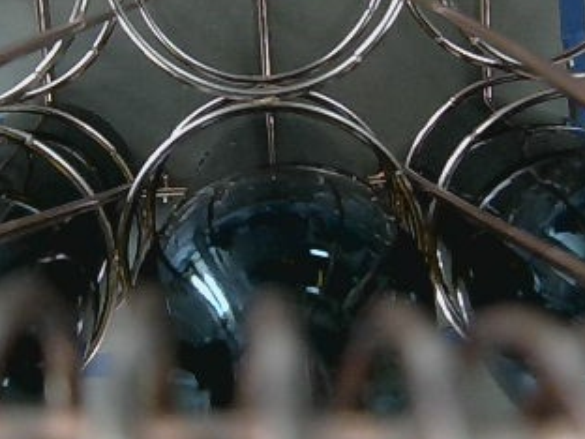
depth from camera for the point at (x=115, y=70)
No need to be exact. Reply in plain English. About 34 centimeters from the camera.
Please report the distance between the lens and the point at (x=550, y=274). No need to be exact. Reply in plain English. 19 centimeters from the camera.
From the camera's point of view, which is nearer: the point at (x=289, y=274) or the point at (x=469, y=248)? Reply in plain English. Pretty sure it's the point at (x=289, y=274).
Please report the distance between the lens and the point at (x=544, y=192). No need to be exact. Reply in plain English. It's 20 centimeters away.
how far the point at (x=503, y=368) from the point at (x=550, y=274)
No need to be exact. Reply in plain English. roughly 3 centimeters
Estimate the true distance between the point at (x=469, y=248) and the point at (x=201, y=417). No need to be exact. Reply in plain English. I'd say 9 centimeters.
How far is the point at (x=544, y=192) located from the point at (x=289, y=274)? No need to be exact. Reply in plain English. Around 6 centimeters, point to point.
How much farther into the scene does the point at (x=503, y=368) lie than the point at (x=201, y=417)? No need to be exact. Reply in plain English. Around 4 centimeters deeper.
